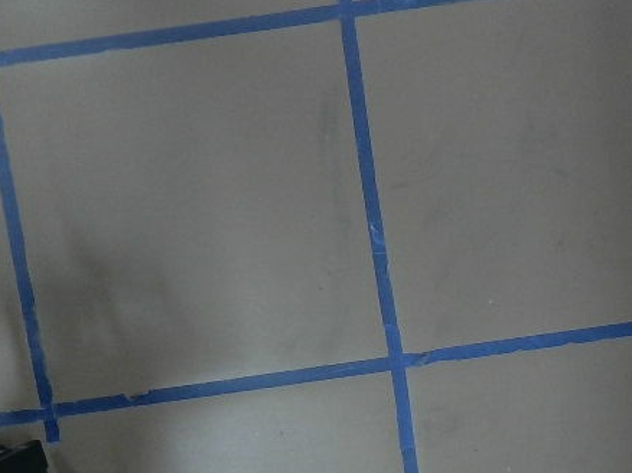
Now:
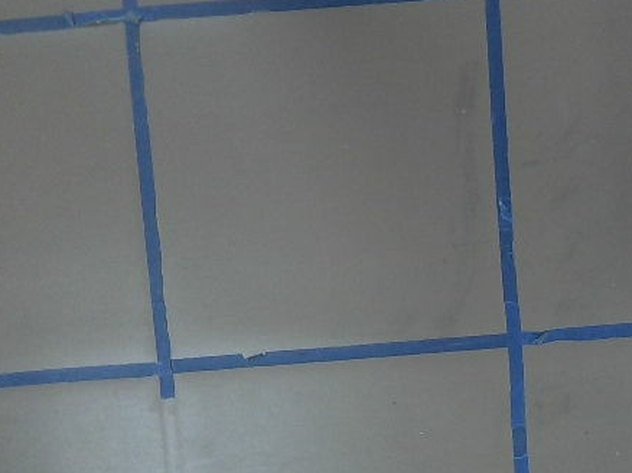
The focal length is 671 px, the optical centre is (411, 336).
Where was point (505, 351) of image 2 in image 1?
[389, 374]
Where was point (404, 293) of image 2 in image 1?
[283, 323]
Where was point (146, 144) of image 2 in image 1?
[10, 190]
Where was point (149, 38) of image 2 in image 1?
[5, 83]
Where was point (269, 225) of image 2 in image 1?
[140, 264]
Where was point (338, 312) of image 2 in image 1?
[217, 346]
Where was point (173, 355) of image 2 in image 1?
[55, 400]
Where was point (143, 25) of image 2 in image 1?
out of view
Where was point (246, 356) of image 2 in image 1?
[129, 396]
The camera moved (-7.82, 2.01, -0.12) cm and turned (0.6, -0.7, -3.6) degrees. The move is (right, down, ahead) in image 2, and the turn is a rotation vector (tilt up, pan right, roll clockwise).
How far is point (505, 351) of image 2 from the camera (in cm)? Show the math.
Same point in image 1: (389, 374)
Lens distortion: small
Corrected for the turn = (389, 374) rotated by (-0.6, 0.7, 3.6) degrees = (395, 380)
Shift in x = 395 - 505 = -110 px
Pixels from centre = 395 - 411 = -16 px
Depth = (focal length · move right - pixels from centre · move ahead) / shift = (671 · (-7.82) - (-16) · (-0.12)) / (-110) = (-5247.22 - 1.92) / (-110) = -5249.14 / (-110) = 47.7 cm
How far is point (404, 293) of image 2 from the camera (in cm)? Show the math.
Same point in image 1: (283, 323)
Lens distortion: small
Corrected for the turn = (283, 323) rotated by (-0.6, 0.7, 3.6) degrees = (292, 322)
Shift in x = 292 - 404 = -112 px
Pixels from centre = 292 - 411 = -119 px
Depth = (focal length · move right - pixels from centre · move ahead) / shift = (671 · (-7.82) - (-119) · (-0.12)) / (-112) = (-5247.22 - 14.28) / (-112) = -5261.5 / (-112) = 47.0 cm
